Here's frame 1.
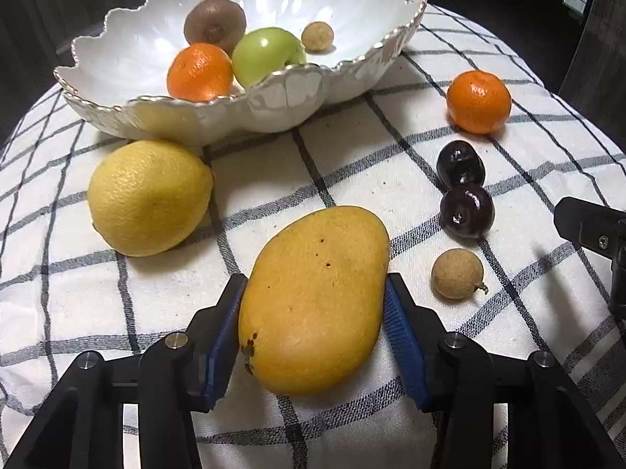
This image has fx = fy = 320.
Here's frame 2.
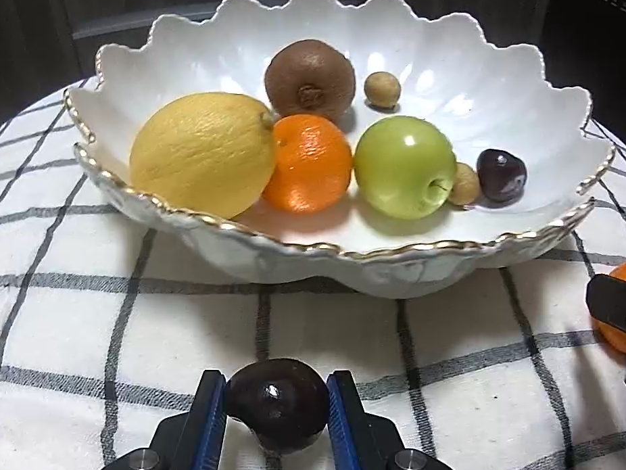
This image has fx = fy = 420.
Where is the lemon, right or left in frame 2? left
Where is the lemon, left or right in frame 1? left
